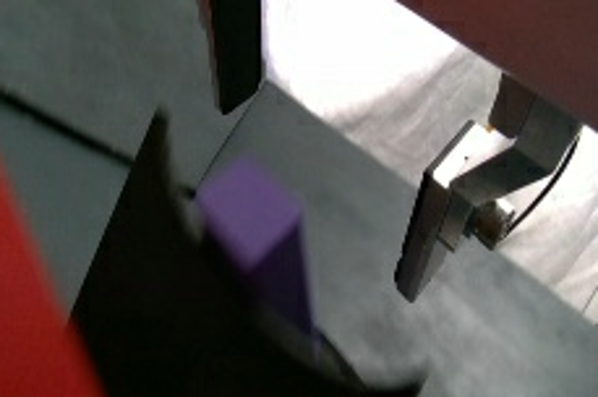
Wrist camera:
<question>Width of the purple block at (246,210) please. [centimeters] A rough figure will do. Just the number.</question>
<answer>2</answer>
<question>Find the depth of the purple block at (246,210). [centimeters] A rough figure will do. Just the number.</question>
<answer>12</answer>
